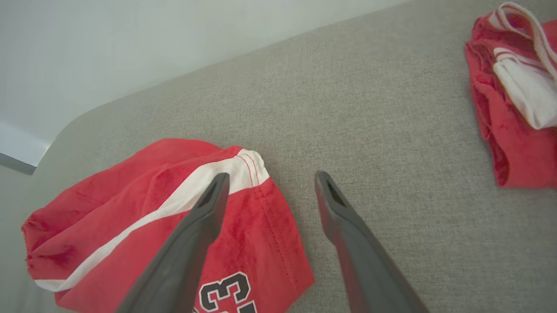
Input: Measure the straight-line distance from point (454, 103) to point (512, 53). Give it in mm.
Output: Just about 51 millimeters.
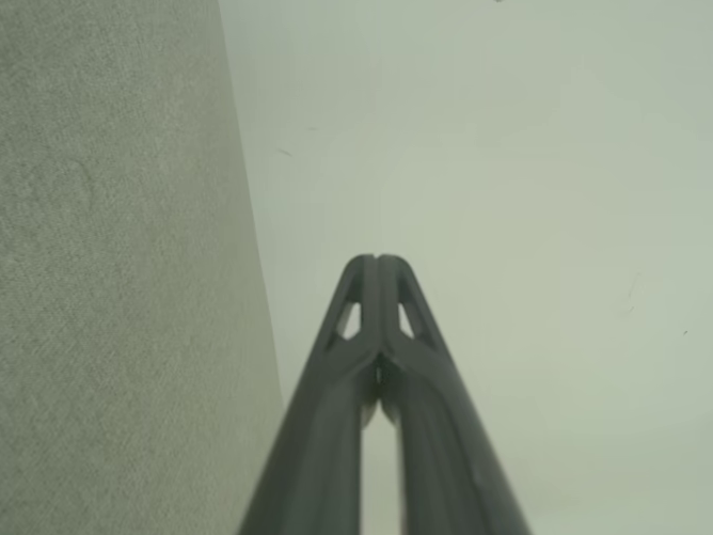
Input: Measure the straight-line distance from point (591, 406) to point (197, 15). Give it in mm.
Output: Just about 682 millimeters.
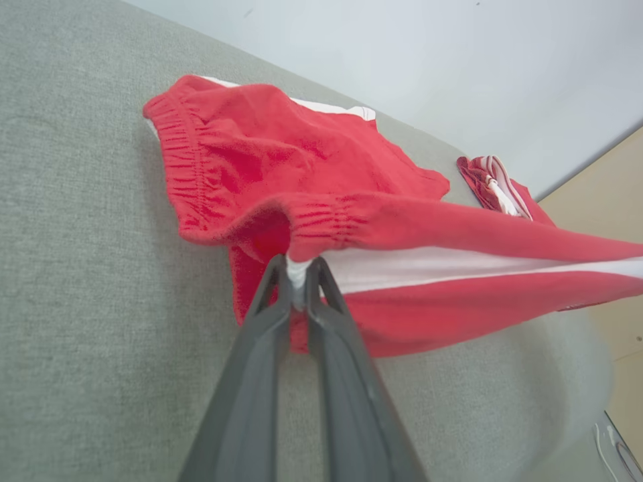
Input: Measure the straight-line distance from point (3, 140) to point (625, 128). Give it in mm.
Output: Just about 1585 millimeters.
